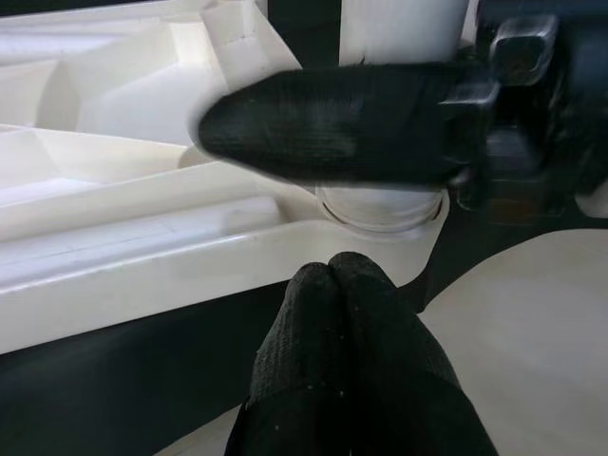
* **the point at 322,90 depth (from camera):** 0.086 m.
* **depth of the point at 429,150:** 0.090 m.
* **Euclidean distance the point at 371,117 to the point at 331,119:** 0.009 m.
